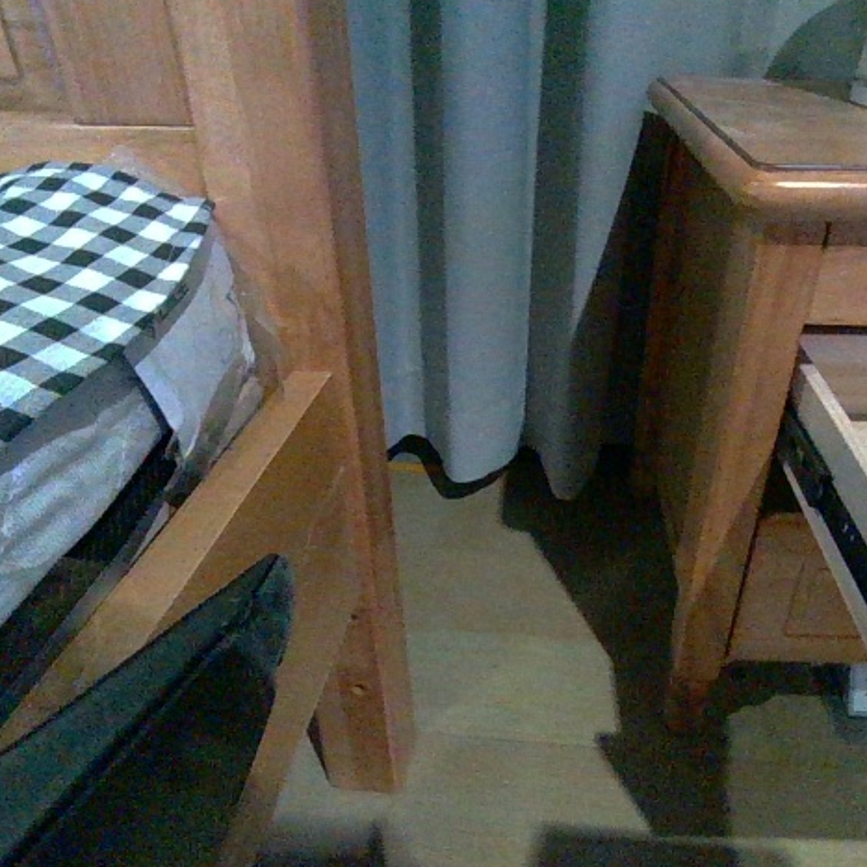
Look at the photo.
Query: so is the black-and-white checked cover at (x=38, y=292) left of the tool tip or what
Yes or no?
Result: yes
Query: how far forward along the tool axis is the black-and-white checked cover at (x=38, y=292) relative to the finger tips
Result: That'd be 7 inches.
